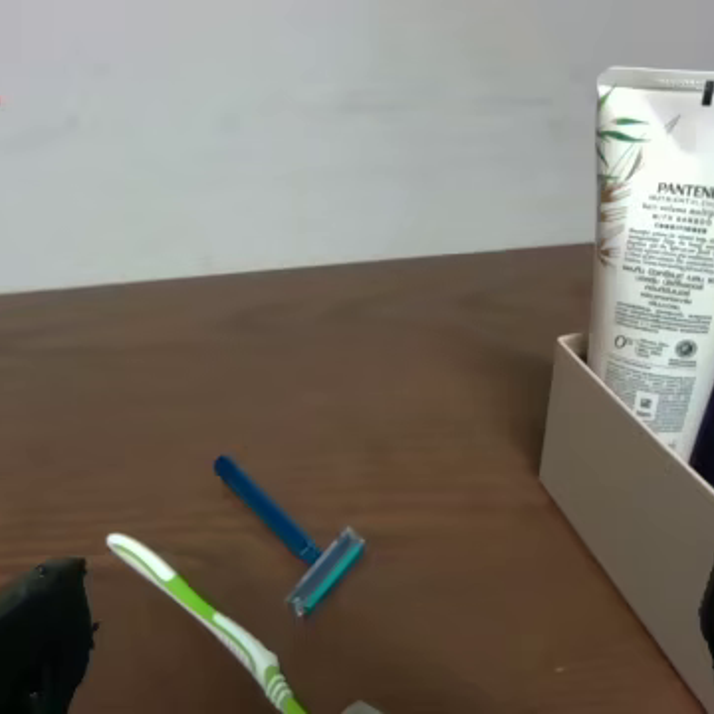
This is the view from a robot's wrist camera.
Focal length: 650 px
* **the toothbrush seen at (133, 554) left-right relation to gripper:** left
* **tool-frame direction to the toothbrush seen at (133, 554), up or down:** down
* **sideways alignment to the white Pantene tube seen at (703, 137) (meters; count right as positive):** 0.115
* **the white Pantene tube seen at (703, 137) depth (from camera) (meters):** 0.230
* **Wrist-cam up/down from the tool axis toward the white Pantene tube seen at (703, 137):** up
